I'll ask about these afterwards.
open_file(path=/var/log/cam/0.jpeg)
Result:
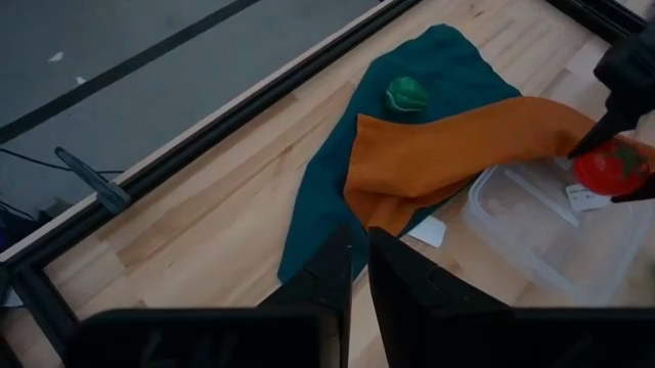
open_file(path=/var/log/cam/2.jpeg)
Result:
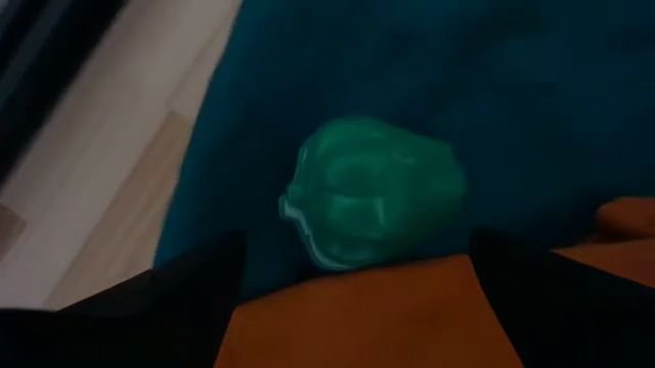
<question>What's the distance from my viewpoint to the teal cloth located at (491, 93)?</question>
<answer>12.4 centimetres</answer>
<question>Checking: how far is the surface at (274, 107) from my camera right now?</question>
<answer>11.7 centimetres</answer>
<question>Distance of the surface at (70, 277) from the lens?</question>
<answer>14.0 centimetres</answer>
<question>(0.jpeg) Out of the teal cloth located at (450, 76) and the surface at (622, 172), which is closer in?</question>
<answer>the surface at (622, 172)</answer>
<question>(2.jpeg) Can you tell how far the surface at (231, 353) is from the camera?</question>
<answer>11.8 centimetres</answer>
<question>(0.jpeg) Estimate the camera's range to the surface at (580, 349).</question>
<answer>3.6 centimetres</answer>
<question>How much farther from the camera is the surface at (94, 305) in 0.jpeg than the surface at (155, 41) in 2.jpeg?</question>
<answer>20.8 centimetres</answer>
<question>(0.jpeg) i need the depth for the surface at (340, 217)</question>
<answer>37.3 centimetres</answer>
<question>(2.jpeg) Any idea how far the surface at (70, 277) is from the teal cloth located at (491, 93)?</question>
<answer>18.7 centimetres</answer>
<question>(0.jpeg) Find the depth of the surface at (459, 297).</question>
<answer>6.1 centimetres</answer>
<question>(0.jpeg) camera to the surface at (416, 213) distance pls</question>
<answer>40.6 centimetres</answer>
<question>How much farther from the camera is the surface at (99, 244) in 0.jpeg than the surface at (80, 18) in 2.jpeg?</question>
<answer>24.0 centimetres</answer>
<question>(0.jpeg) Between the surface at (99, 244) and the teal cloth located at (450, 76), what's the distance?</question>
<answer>51.4 centimetres</answer>
